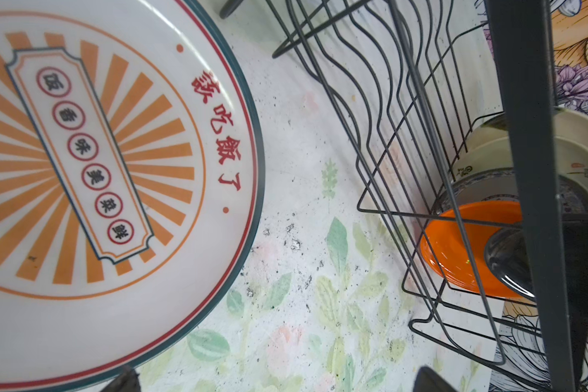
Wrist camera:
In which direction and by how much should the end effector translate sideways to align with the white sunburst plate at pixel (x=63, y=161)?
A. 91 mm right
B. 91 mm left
B
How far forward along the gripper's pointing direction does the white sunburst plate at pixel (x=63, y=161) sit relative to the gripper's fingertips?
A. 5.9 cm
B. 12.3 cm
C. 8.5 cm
A
